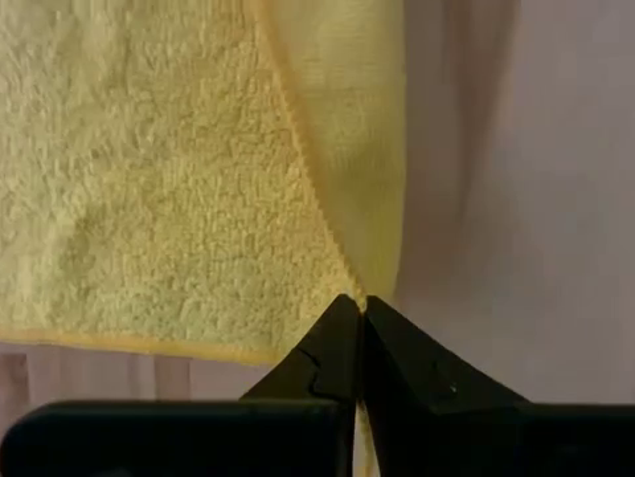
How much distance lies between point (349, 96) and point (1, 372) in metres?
0.151

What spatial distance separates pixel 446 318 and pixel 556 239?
4.5 cm

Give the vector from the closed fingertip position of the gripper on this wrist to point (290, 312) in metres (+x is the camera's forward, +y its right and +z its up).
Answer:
(0.029, -0.021, -0.004)

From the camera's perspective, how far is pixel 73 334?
14.1cm

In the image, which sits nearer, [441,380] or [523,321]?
[441,380]

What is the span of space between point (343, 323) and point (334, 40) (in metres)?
0.086

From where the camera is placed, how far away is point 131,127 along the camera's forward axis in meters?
0.132

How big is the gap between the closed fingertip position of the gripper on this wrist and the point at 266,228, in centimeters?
4.6

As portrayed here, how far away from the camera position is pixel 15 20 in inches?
4.94

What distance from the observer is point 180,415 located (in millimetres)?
35

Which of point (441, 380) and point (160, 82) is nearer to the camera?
point (441, 380)

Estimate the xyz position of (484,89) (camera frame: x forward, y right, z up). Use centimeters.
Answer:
(13.5, 5.3, 4.7)

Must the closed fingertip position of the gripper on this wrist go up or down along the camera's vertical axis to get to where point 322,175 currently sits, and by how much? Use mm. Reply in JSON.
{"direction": "up", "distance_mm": 39}

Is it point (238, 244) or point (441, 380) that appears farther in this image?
point (238, 244)

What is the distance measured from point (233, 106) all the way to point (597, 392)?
156mm

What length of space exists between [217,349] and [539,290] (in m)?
0.109

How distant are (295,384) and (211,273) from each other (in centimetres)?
8.2

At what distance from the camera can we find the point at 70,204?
135 mm

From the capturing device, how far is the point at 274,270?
0.451 feet

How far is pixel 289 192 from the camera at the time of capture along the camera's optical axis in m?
0.134

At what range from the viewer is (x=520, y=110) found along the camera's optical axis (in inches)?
5.36

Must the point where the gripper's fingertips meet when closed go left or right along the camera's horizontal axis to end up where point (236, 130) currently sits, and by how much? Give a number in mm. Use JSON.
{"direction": "left", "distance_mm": 37}

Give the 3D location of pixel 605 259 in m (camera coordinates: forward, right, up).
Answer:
(0.143, 0.098, -0.007)

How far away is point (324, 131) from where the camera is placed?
5.15 inches

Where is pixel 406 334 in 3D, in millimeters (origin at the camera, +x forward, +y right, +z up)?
(81, 17, -18)
